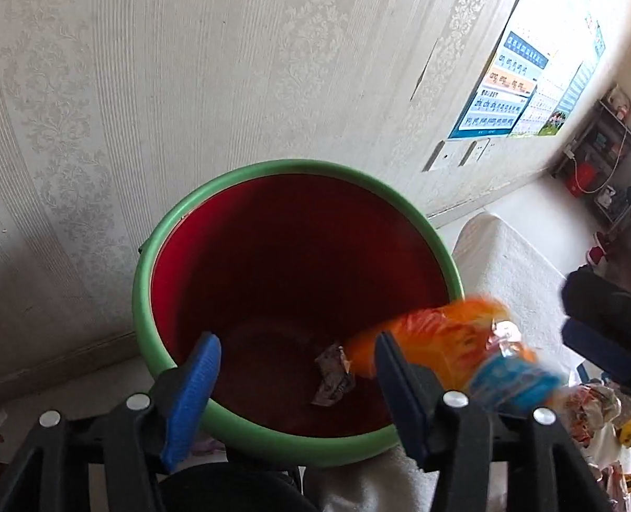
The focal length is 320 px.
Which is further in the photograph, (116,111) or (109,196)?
(109,196)

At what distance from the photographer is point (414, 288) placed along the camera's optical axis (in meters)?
0.285

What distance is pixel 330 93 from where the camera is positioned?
1.180 ft

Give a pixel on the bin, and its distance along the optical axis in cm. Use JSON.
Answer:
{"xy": [155, 263], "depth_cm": 20.0}

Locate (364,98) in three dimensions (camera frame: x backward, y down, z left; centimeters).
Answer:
(-40.0, -21.5, -6.8)

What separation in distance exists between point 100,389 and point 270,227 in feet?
1.689

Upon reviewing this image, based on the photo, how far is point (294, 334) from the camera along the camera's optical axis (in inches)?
15.39

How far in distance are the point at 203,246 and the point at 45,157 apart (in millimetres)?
181

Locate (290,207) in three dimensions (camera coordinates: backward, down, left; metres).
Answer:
(-0.309, -0.047, 0.024)

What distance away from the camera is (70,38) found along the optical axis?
14.8cm

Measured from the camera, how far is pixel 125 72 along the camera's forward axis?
20.5cm

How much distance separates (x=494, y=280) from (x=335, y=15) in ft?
1.065

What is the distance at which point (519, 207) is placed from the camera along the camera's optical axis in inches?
53.31

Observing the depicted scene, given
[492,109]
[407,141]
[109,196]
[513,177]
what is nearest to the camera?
[109,196]

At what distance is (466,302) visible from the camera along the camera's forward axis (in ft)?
0.585

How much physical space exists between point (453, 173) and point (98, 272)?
2.723 ft

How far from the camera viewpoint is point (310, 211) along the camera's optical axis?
31.4 cm

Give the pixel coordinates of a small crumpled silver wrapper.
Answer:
(331, 378)

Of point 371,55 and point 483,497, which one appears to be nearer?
point 483,497
